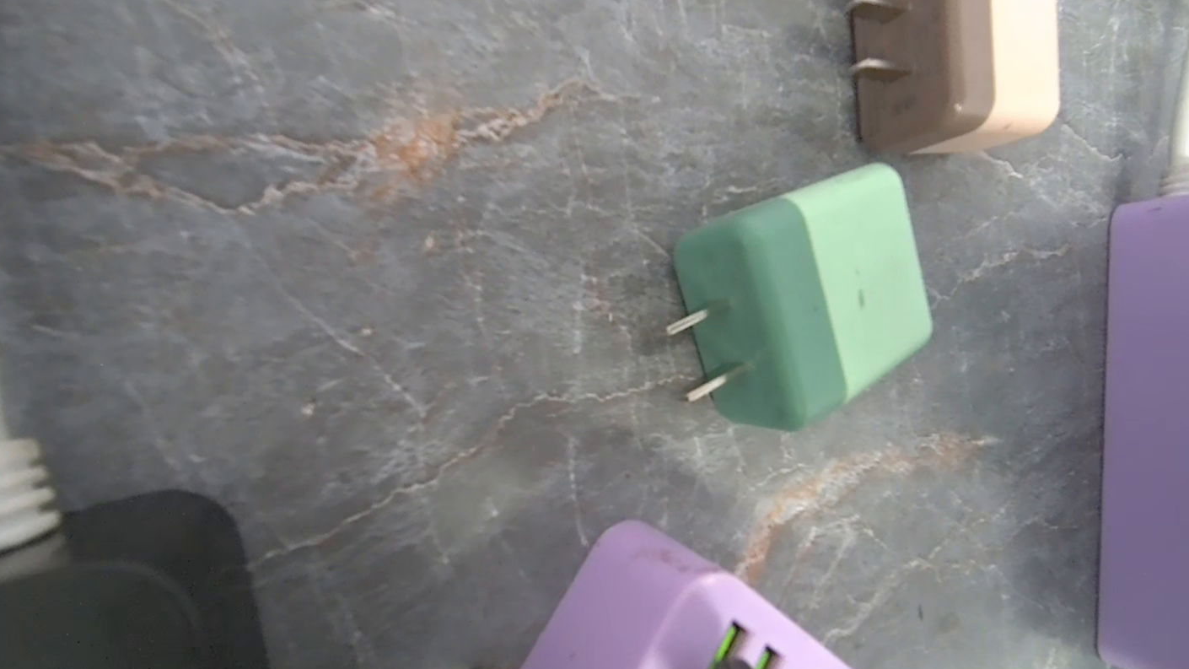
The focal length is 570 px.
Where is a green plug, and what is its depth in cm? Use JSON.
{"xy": [802, 276], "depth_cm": 10.7}
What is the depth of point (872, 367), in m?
0.117
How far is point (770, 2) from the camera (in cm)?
13.7
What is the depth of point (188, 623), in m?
0.065
